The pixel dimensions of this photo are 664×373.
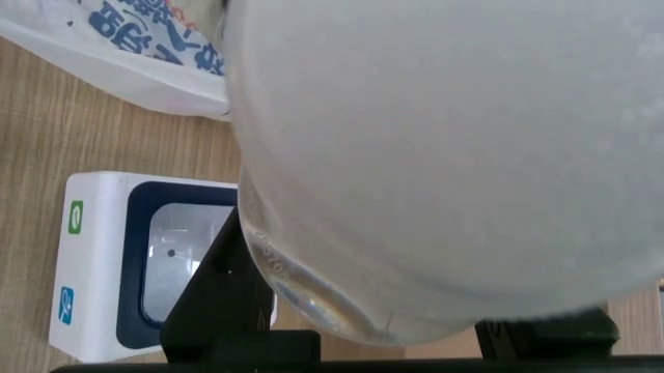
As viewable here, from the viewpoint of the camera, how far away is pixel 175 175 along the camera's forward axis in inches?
9.78

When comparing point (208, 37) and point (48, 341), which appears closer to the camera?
point (48, 341)

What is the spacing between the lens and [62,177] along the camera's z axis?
200mm

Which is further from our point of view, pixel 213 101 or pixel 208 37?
pixel 208 37

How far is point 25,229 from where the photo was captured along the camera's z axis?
0.619 ft

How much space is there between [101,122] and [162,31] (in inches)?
3.16

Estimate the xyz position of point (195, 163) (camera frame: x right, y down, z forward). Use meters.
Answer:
(-0.105, -0.016, 0.260)

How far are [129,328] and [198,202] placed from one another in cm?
7.6

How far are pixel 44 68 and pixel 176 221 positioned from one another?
118 millimetres

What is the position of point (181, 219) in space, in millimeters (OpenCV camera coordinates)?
(-88, 21, 198)

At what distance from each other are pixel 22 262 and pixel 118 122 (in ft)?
0.32

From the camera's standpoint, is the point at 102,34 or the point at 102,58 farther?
the point at 102,34

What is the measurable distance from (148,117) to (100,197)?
0.283ft

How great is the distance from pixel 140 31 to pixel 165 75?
8.3cm

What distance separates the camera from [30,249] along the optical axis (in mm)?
189

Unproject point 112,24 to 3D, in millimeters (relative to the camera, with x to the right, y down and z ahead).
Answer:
(-142, -104, 218)

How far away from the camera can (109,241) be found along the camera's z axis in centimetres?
16.9

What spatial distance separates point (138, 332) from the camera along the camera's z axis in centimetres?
17.5

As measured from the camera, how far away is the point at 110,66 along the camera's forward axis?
16.0 centimetres

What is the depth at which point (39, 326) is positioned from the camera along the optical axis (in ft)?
0.62

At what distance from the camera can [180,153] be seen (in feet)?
0.82
